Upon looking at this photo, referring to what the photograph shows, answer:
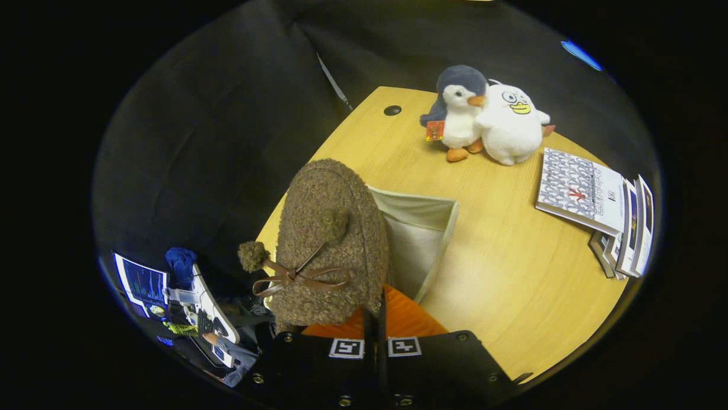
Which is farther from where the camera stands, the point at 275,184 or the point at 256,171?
the point at 275,184

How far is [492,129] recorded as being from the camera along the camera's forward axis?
0.923ft

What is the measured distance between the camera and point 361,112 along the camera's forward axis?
23.36 inches

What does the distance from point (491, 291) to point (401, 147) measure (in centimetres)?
42.5

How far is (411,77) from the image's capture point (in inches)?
20.70

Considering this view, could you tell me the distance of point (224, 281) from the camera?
868 millimetres

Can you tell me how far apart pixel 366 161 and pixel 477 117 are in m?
0.297

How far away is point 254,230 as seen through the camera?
93.3 cm

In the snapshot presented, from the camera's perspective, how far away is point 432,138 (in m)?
0.358

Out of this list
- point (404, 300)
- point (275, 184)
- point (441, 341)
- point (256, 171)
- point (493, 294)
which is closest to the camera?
point (441, 341)

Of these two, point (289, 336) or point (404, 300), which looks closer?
point (289, 336)

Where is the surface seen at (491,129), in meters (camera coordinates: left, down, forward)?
(-0.238, -0.167, 0.285)

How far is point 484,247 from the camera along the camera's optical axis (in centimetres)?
30.5

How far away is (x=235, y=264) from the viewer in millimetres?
908

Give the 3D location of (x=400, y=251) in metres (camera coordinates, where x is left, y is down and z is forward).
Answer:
(-0.070, 0.102, 0.361)

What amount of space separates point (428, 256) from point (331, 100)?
0.967 meters

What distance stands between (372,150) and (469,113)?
27.4 centimetres
